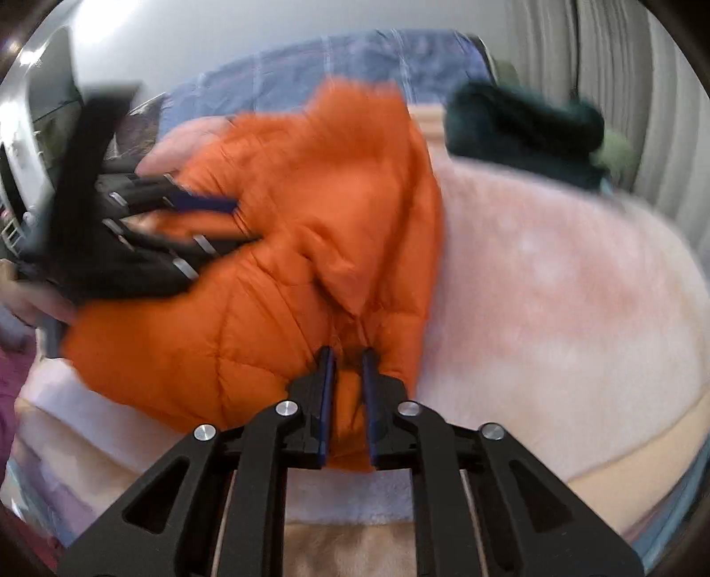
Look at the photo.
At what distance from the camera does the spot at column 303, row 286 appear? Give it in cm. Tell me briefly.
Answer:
11.2 centimeters, roughly.
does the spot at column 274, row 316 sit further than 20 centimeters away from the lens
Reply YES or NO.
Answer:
NO.
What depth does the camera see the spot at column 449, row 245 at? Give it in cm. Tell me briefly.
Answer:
15.8 centimeters.
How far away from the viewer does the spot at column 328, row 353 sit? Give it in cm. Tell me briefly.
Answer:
10.9 centimeters from the camera.
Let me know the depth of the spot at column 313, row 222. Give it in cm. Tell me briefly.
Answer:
Around 11.8 centimeters.
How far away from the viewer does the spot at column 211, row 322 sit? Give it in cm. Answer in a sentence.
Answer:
I'd say 10.3 centimeters.
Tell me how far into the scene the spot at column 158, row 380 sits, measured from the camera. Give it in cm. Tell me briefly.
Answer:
9.5 centimeters.
